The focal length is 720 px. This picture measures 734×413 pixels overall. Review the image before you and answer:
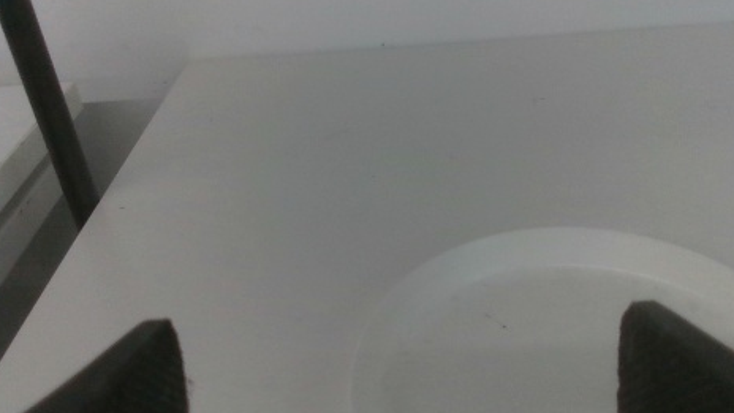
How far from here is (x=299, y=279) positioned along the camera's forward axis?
0.37 m

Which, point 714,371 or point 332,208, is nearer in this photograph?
point 714,371

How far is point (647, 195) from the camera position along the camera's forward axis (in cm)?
40.0

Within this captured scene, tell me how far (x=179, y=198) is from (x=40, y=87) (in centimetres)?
10.0

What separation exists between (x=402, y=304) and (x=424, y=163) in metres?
0.14

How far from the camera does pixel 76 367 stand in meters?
0.33

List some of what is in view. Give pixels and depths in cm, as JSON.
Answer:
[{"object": "white bowl", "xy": [592, 337], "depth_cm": 31.4}, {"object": "dark vertical pole", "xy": [29, 53], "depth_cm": 39.3}]

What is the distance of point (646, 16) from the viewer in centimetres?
59.2

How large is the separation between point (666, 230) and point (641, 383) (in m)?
0.29

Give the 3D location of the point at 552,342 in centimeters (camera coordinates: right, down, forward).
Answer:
(8.1, 5.9, 31.3)

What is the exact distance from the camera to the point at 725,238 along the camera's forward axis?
363 millimetres

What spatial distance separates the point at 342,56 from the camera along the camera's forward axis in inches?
24.52

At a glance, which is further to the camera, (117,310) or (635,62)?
(635,62)

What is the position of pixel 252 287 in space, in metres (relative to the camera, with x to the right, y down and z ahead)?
(-0.058, 0.041, 0.369)

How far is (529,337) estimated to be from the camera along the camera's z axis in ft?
1.04

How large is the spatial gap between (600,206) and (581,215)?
0.01m

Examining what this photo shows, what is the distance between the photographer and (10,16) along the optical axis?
381 millimetres
